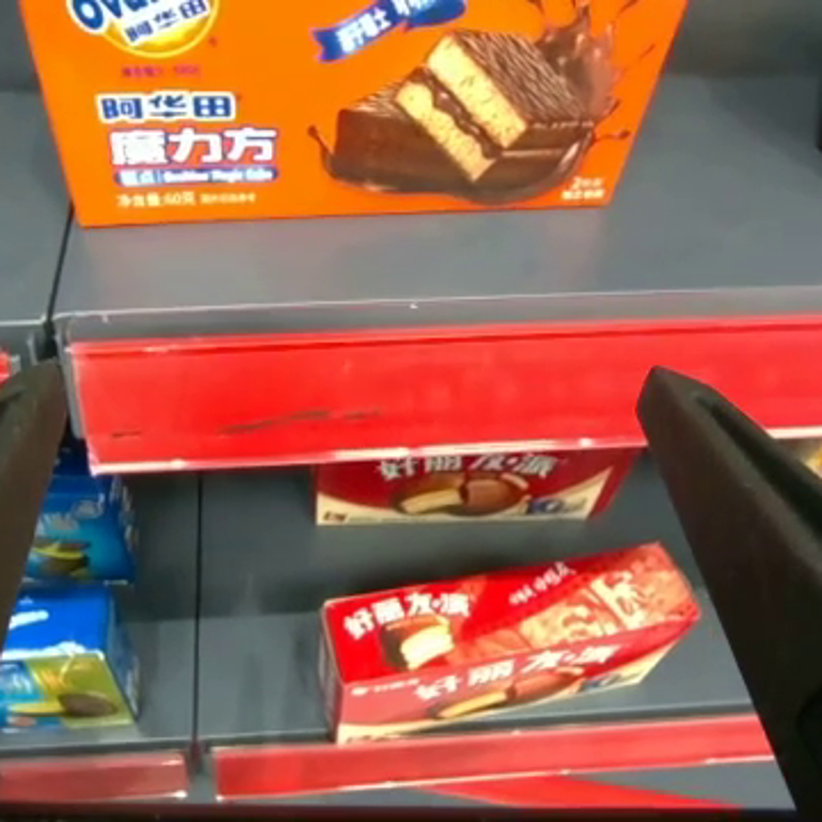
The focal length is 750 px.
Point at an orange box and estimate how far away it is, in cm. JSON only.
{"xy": [245, 110], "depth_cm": 21.1}
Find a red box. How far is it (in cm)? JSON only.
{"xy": [473, 647], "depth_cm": 44.7}
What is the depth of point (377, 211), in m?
0.241
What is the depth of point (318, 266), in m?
0.226
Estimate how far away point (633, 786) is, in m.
0.546
